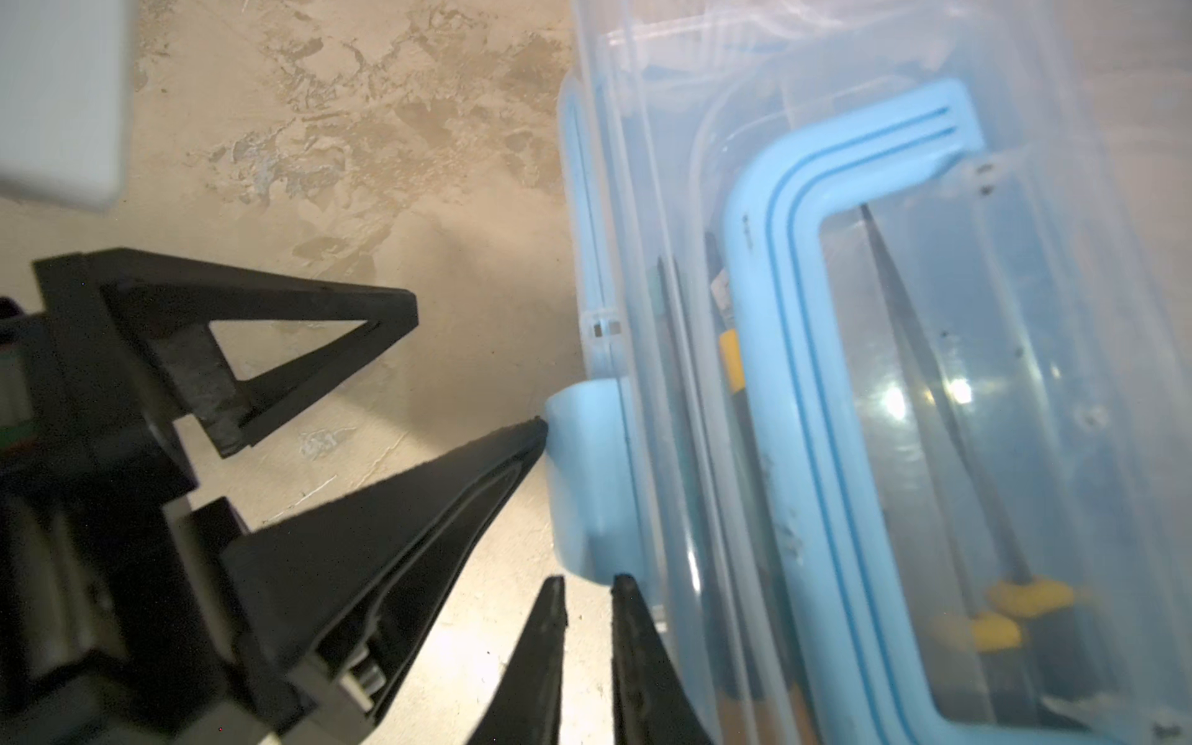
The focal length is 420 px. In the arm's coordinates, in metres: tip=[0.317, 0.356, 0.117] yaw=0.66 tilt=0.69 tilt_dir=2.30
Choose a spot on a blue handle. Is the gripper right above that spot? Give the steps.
Blue handle: at (773, 257)
Where the gripper would land: (587, 593)
Gap right in the image ~ 0.039 m
Gap up in the image ~ 0.067 m
Image right, in the arm's axes = (cos(yaw), sin(yaw)) = (cos(0.66), sin(0.66)) = (0.790, 0.613)
Image up, in the arm's axes = (-sin(yaw), cos(yaw)) = (-0.613, 0.790)
Move = gap right * image right + gap up * image up = 0.039 * (0.790, 0.613) + 0.067 * (-0.613, 0.790) = (-0.010, 0.077) m
Target = tip + move = (0.317, 0.356) + (-0.010, 0.077) = (0.307, 0.433) m
Distance to move = sqrt((-0.010)**2 + 0.077**2) = 0.078 m
Lined up (within 0.02 m)? 0.078 >= 0.02, so no
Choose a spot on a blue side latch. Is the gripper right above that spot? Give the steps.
Blue side latch: at (586, 477)
Where the gripper would land: (587, 593)
Gap right in the image ~ -0.001 m
Gap up in the image ~ 0.026 m
Image right, in the arm's axes = (cos(yaw), sin(yaw)) = (cos(0.66), sin(0.66)) = (0.790, 0.613)
Image up, in the arm's axes = (-sin(yaw), cos(yaw)) = (-0.613, 0.790)
Move = gap right * image right + gap up * image up = -0.001 * (0.790, 0.613) + 0.026 * (-0.613, 0.790) = (-0.017, 0.020) m
Target = tip + move = (0.317, 0.356) + (-0.017, 0.020) = (0.300, 0.376) m
Distance to move = sqrt((-0.017)**2 + 0.020**2) = 0.026 m
Lined up (within 0.02 m)? 0.026 >= 0.02, so no
